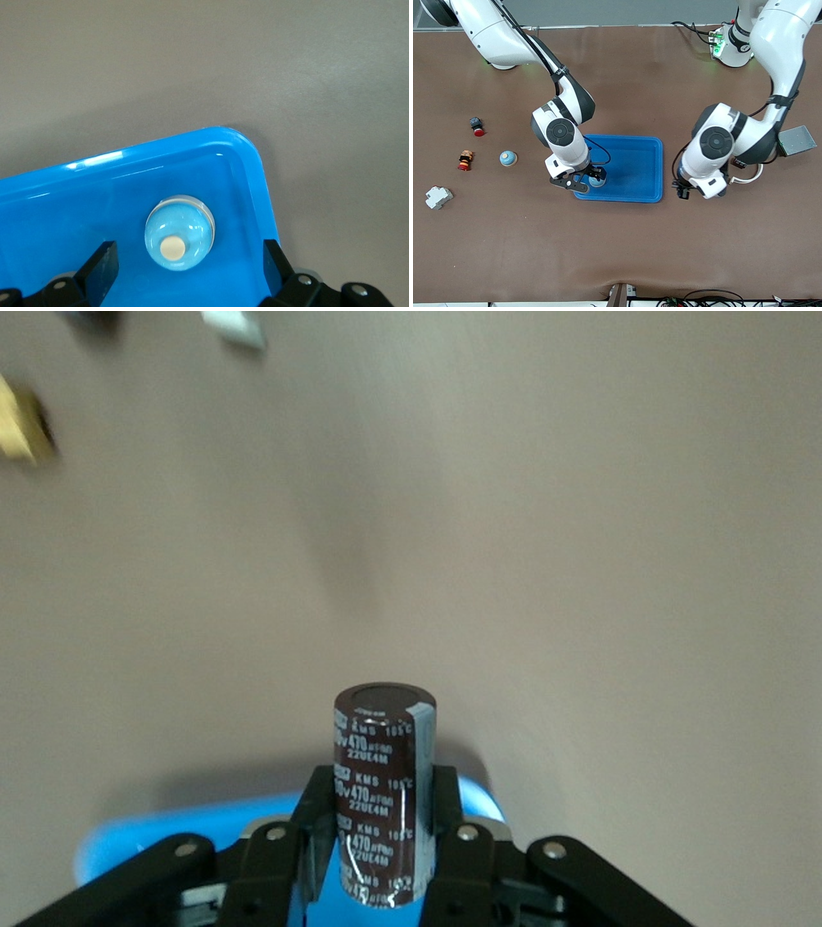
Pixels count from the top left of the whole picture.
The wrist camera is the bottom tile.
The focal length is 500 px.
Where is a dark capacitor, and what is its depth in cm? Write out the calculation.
Position in the image: (380, 791)
Opposite edges: (335, 795), (432, 795)
Span in the image = 432 - 335 = 97 px
Physical span: about 2.8 cm
Distance from the camera = focal length * physical span / span in the image = 500 * 2.8 / 97 = 14.4 cm
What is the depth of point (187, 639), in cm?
30.9
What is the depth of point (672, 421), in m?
0.28
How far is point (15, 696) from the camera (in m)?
0.32
